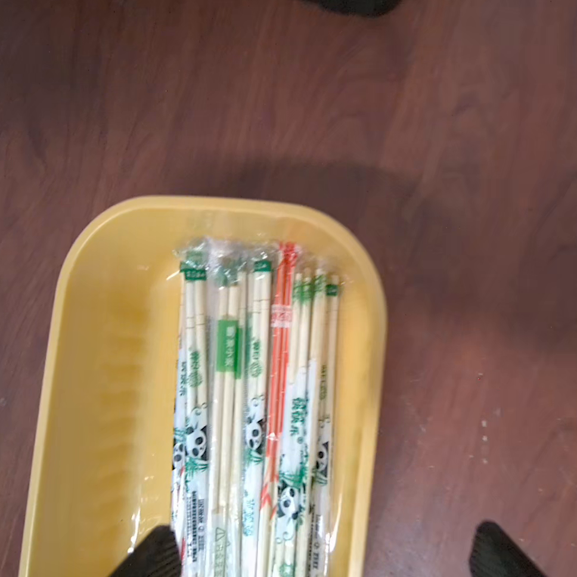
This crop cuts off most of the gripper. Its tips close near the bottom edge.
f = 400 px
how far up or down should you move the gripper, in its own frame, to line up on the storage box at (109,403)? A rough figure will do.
6 centimetres down.
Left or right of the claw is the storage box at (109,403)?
Left.
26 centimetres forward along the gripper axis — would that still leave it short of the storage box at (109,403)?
No.
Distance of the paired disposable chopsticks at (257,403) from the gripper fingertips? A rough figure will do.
13 centimetres.
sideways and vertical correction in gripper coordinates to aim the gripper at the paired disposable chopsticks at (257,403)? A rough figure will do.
4 centimetres to the left, then 5 centimetres down.
